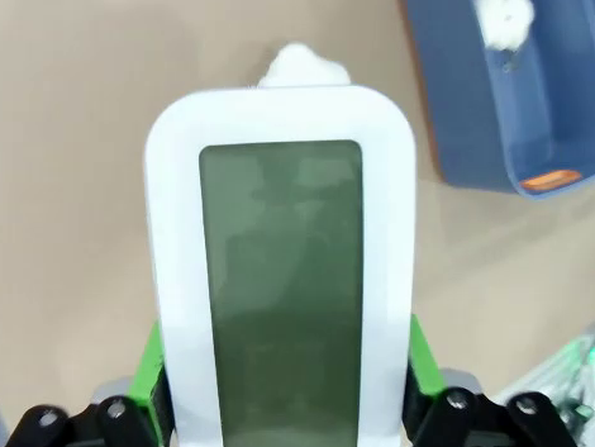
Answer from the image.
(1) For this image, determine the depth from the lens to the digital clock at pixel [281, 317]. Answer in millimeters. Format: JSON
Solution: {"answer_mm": 113}
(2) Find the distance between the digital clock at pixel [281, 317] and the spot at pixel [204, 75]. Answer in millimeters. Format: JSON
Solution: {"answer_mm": 259}
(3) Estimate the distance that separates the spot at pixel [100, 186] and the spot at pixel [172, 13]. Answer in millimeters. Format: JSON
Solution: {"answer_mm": 141}
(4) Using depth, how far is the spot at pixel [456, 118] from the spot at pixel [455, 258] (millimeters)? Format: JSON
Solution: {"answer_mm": 141}
